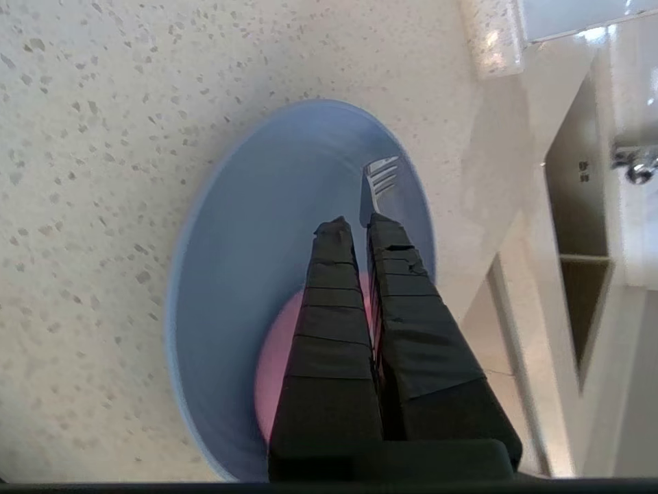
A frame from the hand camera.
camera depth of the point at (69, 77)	6 in
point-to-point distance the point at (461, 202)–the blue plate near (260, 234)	9 in
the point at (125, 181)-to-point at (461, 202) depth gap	9 in
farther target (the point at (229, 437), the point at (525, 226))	the point at (525, 226)
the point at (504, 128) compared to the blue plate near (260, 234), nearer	the blue plate near (260, 234)
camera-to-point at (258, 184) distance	8 in
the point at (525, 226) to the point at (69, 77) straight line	19 in
